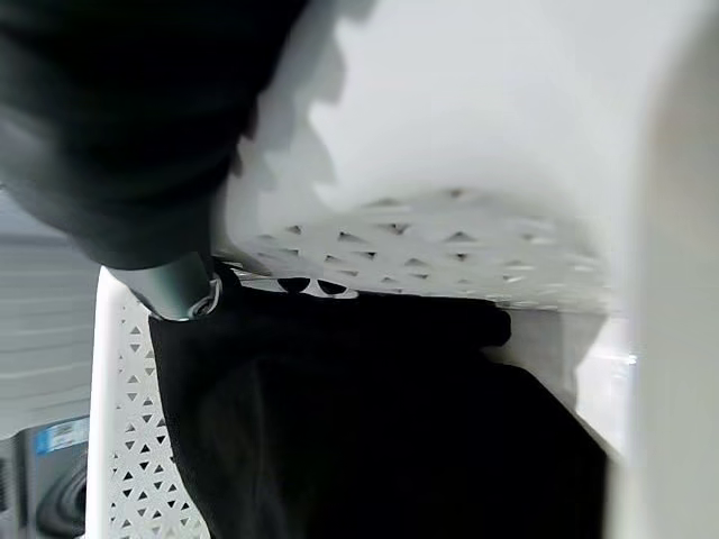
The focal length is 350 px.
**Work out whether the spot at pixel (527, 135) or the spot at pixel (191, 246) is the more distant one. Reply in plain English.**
The spot at pixel (191, 246), it's more distant.

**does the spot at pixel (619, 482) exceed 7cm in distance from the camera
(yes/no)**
yes

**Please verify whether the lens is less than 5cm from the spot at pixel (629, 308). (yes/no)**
no

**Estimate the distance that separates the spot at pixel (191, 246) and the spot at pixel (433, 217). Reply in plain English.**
Around 5.3cm.

